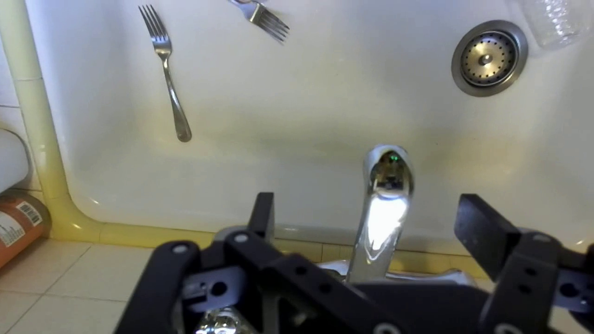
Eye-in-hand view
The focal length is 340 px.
What's the length of the vector from the basket strainer at 485,60 to the spot at 13,296 (cm)? 69.1cm
Determine whether the chrome faucet spout at 383,227 is positioned at a distance of less than 8.7cm from the camera. Yes or no? No
I'm trying to figure out if the basket strainer at 485,60 or the spot at 13,296 is closer to the camera. Which? The spot at 13,296
Which is nearest the camera out of the spot at 84,177 and the spot at 429,83? The spot at 84,177
From the camera, how far is the spot at 53,249 (cm)? 44.4cm
